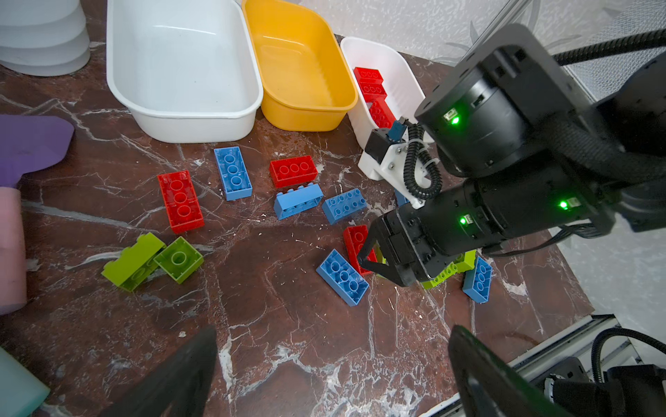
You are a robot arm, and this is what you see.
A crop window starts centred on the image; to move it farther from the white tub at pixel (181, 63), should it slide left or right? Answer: Right.
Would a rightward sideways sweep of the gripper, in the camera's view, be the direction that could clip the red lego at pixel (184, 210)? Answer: No.
